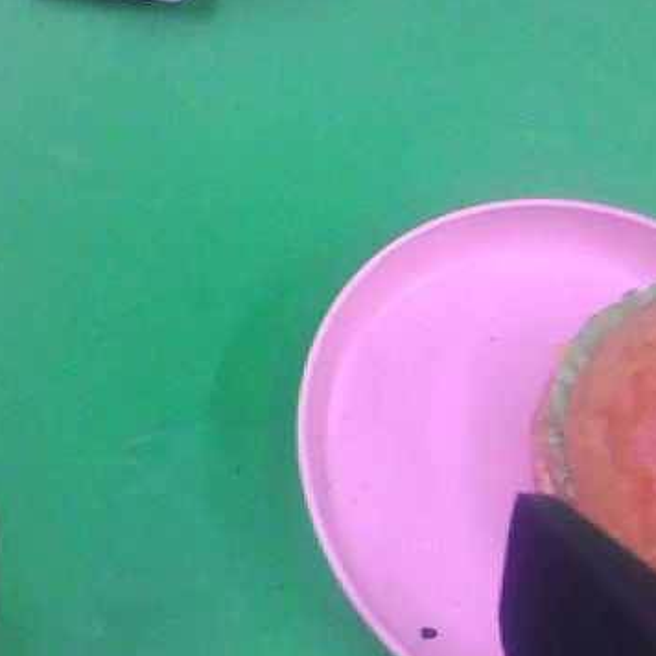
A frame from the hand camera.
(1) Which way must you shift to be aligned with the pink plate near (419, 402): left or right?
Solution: right
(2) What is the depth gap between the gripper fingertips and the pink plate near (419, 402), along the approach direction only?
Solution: approx. 239 mm
